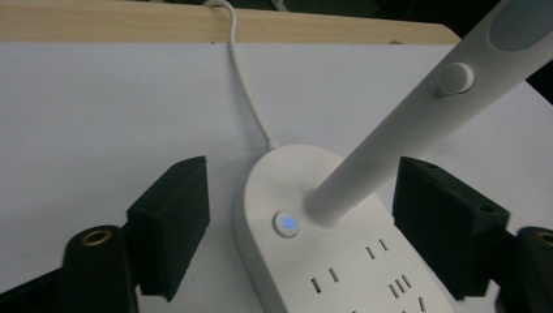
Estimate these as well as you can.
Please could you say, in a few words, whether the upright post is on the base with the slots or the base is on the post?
The post is on the base
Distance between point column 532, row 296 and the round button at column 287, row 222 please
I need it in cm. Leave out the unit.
11.6
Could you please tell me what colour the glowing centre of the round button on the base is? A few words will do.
Light blue
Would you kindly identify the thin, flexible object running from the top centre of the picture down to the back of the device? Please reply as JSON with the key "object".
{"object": "cable"}
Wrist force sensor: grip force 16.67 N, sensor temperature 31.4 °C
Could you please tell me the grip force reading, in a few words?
16.67 N
